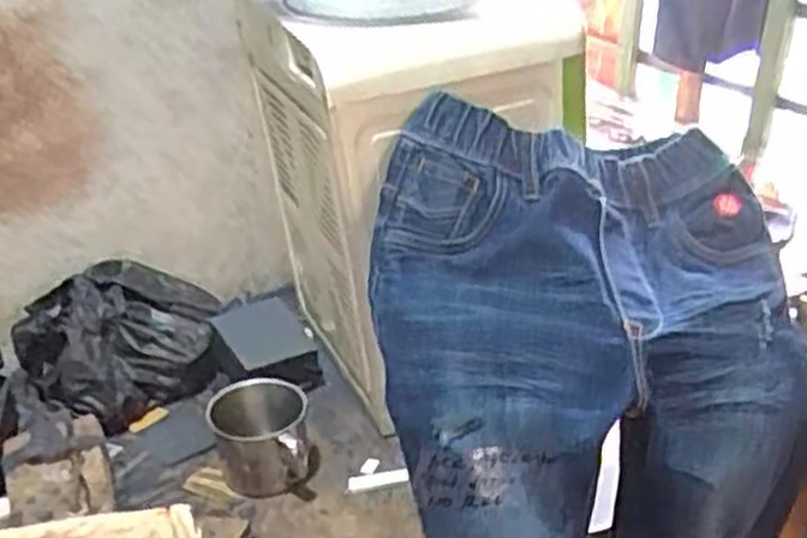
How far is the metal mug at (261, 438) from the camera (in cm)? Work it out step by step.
Edges: (259, 378), (259, 499)
Physical size ~ 10.8 cm
Size in pixels = 499 - 378 = 121 px
Focal length ~ 920 px
Depth = focal length * physical size / size in pixels = 920 * 10.8 / 121 = 82.1 cm
